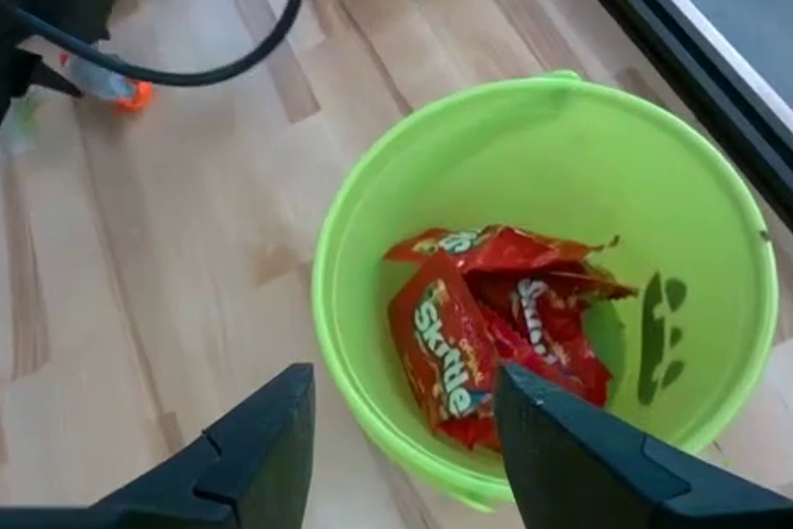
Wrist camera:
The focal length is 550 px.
hey, is the gripper to the right of the green cup right now?
no

Which direction on screen, down or up, brings the red packet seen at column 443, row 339 to the green cup?
up

If the gripper moves right, does it get farther from the red packet?
no

